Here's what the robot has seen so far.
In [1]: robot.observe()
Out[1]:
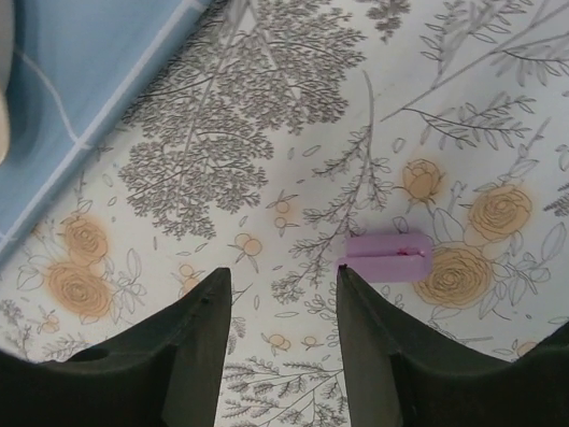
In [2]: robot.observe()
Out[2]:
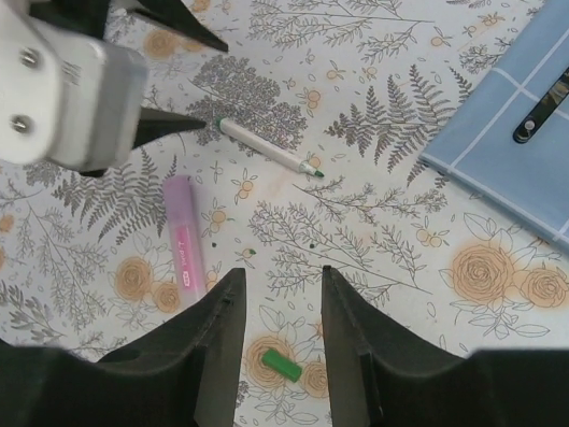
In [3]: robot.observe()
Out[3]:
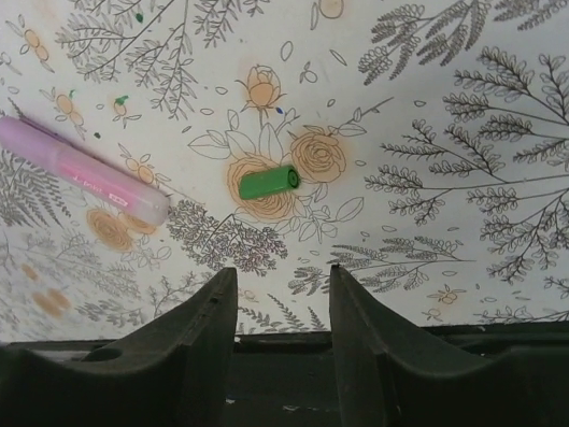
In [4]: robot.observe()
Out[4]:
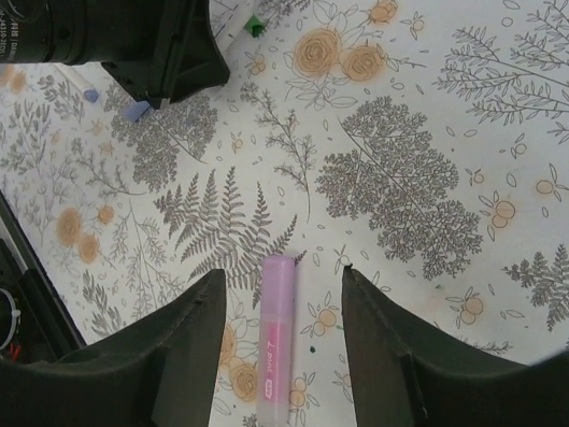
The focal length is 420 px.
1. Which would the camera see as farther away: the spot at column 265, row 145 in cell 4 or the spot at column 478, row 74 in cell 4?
That would be the spot at column 265, row 145 in cell 4.
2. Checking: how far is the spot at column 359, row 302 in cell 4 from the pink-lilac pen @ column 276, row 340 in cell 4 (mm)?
Roughly 191 mm.
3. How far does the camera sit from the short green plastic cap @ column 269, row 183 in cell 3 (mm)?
Roughly 206 mm.
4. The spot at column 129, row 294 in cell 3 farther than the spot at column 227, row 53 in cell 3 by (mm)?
Depth difference is 174 mm.
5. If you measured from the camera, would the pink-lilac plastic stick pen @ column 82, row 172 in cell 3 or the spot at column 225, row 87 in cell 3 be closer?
The spot at column 225, row 87 in cell 3, by the look of it.
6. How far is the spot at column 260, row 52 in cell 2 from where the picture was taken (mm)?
Roughly 391 mm.
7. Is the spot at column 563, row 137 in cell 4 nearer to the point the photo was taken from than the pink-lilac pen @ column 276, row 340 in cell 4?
yep
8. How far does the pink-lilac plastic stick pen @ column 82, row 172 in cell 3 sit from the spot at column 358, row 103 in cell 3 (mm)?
173 mm or so.
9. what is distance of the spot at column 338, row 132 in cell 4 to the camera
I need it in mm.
It's about 307 mm away.
